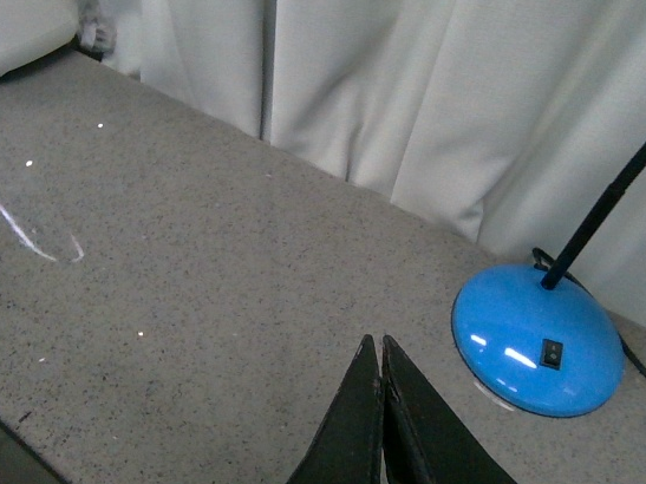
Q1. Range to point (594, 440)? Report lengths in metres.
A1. 0.338 metres

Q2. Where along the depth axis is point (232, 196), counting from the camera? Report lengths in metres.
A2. 0.479 metres

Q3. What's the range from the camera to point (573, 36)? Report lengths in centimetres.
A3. 30.4 centimetres

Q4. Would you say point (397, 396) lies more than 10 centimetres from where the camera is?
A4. no

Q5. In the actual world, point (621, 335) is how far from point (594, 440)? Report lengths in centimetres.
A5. 10.9 centimetres

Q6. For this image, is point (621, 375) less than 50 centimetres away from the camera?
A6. yes

